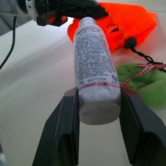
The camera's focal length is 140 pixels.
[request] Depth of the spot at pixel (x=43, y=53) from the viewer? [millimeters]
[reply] 327
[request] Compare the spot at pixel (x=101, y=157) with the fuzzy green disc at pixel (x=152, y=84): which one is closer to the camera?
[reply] spot at pixel (x=101, y=157)
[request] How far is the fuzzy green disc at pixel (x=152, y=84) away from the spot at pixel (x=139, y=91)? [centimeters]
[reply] 1.5
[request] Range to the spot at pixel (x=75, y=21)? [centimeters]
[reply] 22.0
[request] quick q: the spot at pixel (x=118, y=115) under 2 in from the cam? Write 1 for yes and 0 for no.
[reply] 0
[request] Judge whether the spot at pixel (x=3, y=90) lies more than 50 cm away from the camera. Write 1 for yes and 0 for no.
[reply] 0
